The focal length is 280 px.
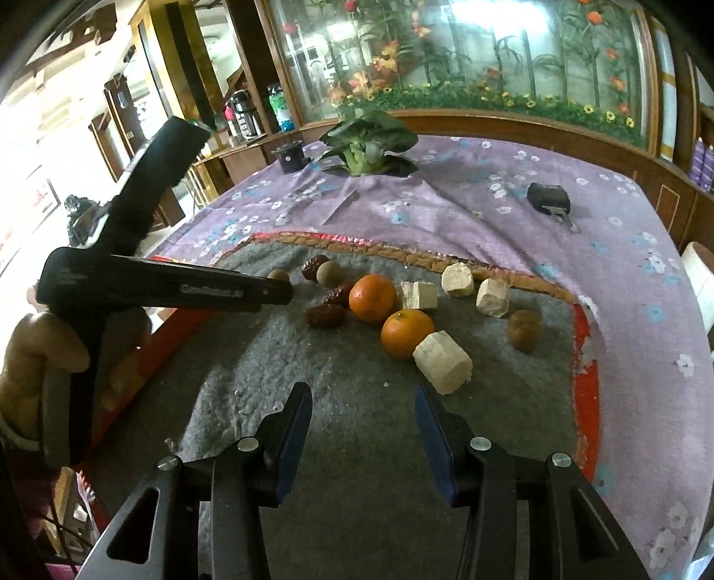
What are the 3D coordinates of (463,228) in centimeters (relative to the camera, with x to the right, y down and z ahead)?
(10.4, -6.2, 25.7)

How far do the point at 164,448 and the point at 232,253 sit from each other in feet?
0.809

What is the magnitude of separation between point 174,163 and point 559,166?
548 millimetres

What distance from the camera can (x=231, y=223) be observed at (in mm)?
438

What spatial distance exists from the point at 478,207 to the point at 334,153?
9.90 inches

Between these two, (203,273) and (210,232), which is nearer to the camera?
(203,273)

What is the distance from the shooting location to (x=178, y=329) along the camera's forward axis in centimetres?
21.8

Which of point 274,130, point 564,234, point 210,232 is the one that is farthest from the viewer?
point 274,130

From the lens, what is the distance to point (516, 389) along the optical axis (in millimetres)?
140

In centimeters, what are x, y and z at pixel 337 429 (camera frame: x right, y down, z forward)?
(-1.2, 8.1, 15.0)

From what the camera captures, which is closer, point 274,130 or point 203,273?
point 203,273

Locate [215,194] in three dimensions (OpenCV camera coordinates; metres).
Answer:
(-1.158, -0.819, 2.017)

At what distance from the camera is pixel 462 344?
17.3 cm

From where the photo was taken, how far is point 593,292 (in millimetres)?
177

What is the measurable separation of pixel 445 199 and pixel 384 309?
178mm

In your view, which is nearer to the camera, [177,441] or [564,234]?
[177,441]

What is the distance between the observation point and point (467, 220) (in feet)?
0.836

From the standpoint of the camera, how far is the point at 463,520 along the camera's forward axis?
9.5 centimetres

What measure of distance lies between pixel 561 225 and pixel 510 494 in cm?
30.7

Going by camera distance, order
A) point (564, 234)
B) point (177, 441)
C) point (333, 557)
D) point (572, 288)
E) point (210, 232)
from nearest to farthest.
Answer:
point (333, 557)
point (177, 441)
point (572, 288)
point (564, 234)
point (210, 232)

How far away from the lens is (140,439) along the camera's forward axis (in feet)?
0.516

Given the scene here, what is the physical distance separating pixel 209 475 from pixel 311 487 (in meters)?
0.088

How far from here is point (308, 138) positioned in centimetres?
140.3
